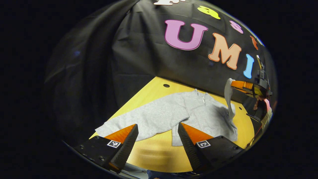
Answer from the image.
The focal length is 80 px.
Input: The black cloth wall at (139, 64) and the point at (97, 72): which of them is farther from the lens?
A) the point at (97, 72)
B) the black cloth wall at (139, 64)
Output: B)
Input: Say how far the black cloth wall at (139, 64) is from the point at (176, 87).
A) 380 mm
B) 267 mm
C) 539 mm
Output: A)
Input: Give me the range from the camera to the point at (106, 140).
A) 61 mm
B) 106 mm
Output: A)
Input: Check whether the distance from the camera to the point at (220, 81) exceeds 400 mm.
A) No
B) Yes
Output: B)
Input: What's the depth to the point at (184, 109)?
A) 371 mm
B) 174 mm
Output: A)
